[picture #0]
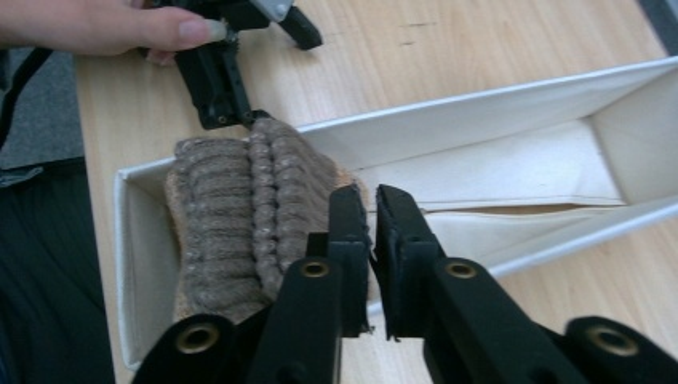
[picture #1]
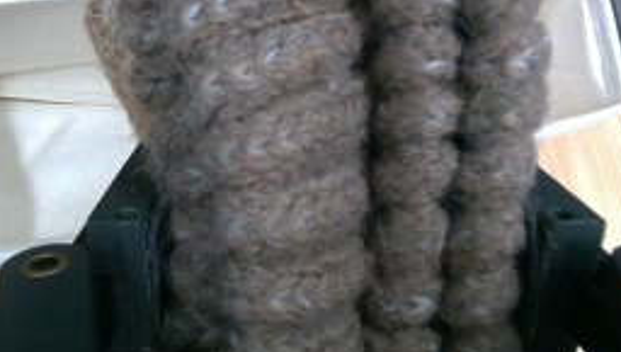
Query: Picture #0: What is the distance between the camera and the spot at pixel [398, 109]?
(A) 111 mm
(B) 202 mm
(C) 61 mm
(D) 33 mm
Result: B
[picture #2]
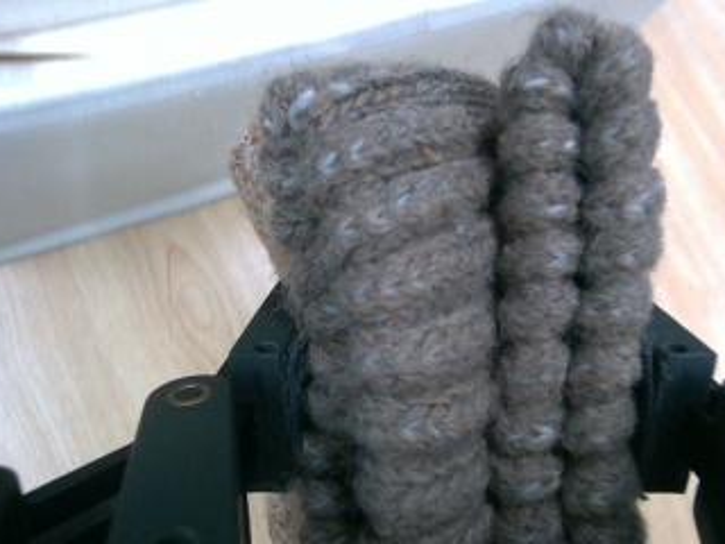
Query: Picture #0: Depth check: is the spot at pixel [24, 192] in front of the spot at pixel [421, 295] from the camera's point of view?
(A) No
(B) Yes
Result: A
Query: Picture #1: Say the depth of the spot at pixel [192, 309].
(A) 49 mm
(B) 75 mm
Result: B
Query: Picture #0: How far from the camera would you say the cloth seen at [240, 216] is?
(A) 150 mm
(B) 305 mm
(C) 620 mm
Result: A
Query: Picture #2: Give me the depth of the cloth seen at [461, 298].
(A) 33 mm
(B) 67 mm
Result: B
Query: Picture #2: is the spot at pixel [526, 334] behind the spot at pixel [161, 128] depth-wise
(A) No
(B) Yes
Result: A
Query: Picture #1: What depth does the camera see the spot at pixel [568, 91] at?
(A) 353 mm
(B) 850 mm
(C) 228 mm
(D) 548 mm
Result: A
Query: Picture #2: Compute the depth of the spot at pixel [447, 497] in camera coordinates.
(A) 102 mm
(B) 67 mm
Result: B
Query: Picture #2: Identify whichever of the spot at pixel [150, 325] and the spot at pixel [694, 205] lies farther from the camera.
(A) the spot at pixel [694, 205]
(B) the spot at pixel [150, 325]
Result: A
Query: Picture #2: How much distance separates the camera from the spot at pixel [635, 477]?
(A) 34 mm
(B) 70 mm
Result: B
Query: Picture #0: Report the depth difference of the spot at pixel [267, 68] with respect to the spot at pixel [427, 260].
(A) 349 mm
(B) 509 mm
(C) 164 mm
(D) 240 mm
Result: D
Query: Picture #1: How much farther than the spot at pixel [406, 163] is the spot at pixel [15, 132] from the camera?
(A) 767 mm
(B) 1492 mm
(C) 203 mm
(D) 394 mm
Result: C
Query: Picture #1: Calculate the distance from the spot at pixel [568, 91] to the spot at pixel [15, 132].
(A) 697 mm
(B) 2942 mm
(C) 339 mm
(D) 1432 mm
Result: C
